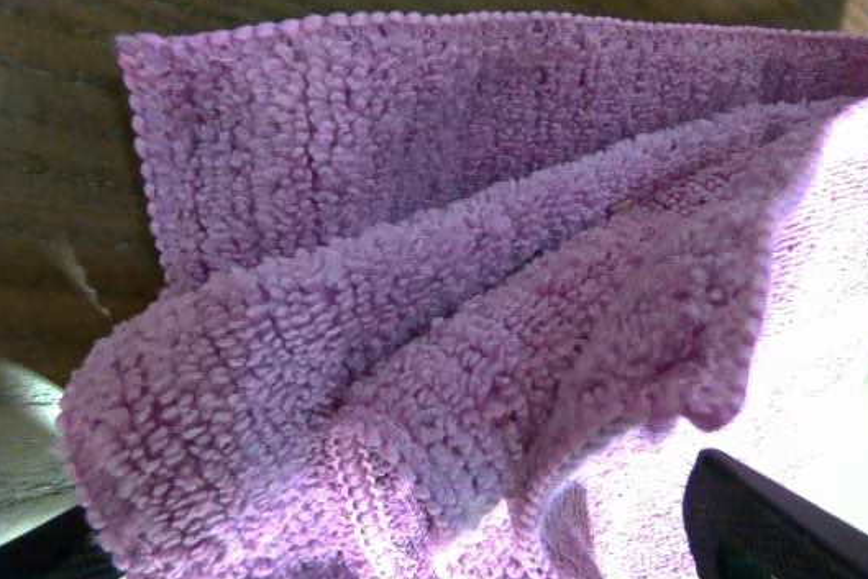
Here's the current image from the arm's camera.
### Estimate how far the purple cloth at x=532, y=227 sits to the left or right of the gripper tips.
Just about 1.5 cm right.

### Based on the wrist camera, what up or down move of the end effector aligns it with the purple cloth at x=532, y=227?
Move 4.1 cm up.

### What is the forward (approach-axis) distance from the jaw tips to the purple cloth at x=532, y=227?
Something like 1.5 cm.

